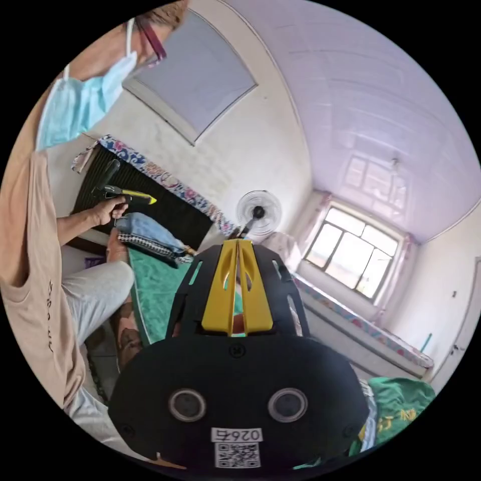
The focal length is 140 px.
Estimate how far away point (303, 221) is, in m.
4.647
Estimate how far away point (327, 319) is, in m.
1.686
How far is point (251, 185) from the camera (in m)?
2.804
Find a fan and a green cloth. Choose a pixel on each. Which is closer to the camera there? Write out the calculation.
Fan: at (259, 211), depth ≈ 202.3 cm
Green cloth: at (156, 284), depth ≈ 81.4 cm
Comparison: 81.4 < 202.3
Answer: green cloth
